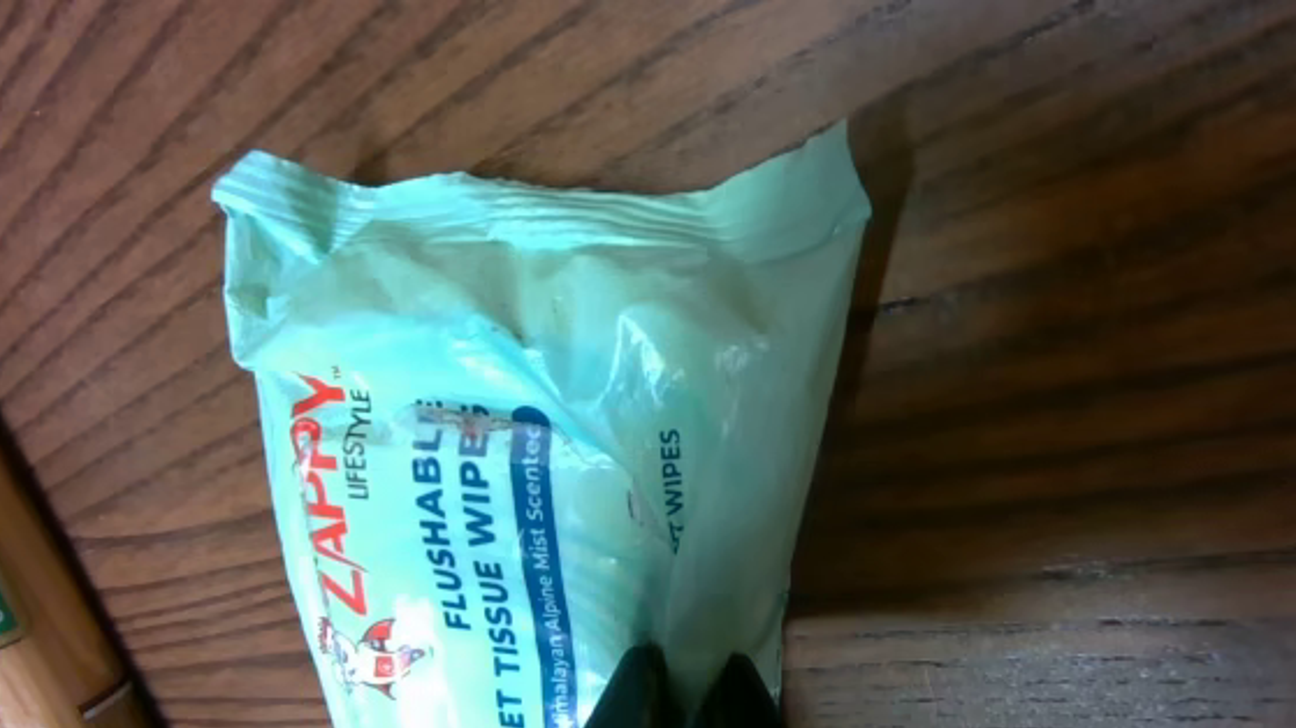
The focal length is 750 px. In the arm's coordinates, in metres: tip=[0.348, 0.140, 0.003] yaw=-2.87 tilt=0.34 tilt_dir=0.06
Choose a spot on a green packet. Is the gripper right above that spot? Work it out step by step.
Green packet: pixel (539, 355)
Going straight down, the gripper lands at: (699, 690)
Gap right in the picture ≈ -0.022 m
Gap up in the picture ≈ 0.041 m
Picture right, in the arm's axes = (cos(yaw), sin(yaw)) = (cos(-2.87), sin(-2.87)) = (-0.963, -0.268)
Picture up, in the arm's axes = (-sin(yaw), cos(yaw)) = (0.268, -0.963)
Move = gap right · picture right + gap up · picture up = -0.022 · (-0.963, -0.268) + 0.041 · (0.268, -0.963) = (0.032, -0.034) m
New position = tip + move = (0.348, 0.140) + (0.032, -0.034) = (0.380, 0.106) m
Length of the move = √(0.032² + (-0.034)²) = 0.047 m
Lined up (within 0.02 m)? 0.047 ≥ 0.02, so no
